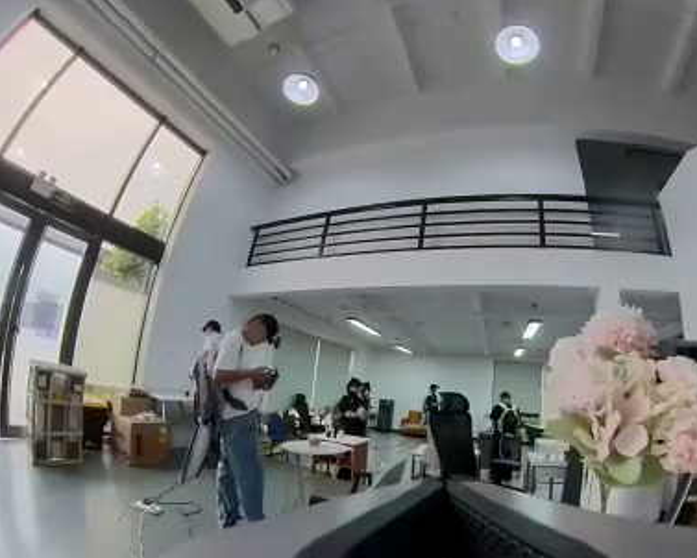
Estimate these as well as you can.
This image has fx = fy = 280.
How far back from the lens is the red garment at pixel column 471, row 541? I don't see the red garment anywhere in the frame.
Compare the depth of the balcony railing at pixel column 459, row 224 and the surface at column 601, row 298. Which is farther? the balcony railing at pixel column 459, row 224
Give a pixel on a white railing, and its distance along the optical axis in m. No white railing in view, so I can't say.
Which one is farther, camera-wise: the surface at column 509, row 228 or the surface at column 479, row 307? the surface at column 479, row 307
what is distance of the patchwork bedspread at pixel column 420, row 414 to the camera I can't answer that: there isn't a patchwork bedspread in the photo.
